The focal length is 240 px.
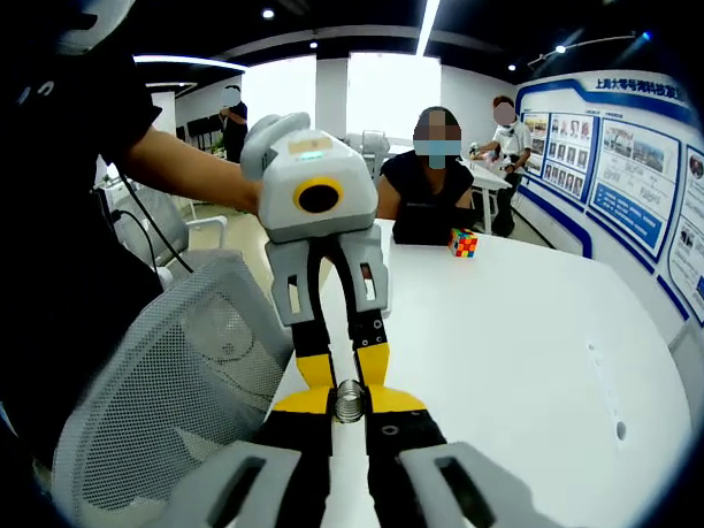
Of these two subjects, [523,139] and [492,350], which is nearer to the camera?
[492,350]

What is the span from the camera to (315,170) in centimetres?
11.9

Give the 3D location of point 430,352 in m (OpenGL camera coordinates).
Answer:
(0.119, -0.132, -0.335)

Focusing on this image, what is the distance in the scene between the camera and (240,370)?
273 millimetres

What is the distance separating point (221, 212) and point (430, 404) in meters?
3.628

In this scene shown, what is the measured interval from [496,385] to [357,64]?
16.344 ft

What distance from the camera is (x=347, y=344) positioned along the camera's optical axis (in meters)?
0.348

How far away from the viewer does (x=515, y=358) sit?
0.312 m

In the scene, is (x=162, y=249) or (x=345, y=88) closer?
(x=162, y=249)

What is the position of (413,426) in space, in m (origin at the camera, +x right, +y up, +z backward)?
(0.021, -0.054, -0.067)

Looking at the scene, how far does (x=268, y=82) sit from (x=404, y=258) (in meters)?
5.275

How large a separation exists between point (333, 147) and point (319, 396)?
0.126 metres

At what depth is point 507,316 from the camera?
1.298 feet

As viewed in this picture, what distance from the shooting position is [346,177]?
126mm

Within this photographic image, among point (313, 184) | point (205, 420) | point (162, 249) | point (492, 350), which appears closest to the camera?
point (313, 184)

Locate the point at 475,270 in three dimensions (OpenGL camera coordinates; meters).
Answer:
(0.297, -0.015, -0.531)

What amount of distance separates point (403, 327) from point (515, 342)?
0.212m

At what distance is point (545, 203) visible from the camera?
2509 millimetres

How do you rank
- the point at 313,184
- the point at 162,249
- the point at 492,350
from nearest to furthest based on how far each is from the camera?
the point at 313,184 < the point at 492,350 < the point at 162,249

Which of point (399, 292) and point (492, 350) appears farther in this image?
point (399, 292)

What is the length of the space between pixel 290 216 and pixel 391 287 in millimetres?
356

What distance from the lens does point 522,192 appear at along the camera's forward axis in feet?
10.406

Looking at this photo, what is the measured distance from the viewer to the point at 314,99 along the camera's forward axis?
12.728 feet
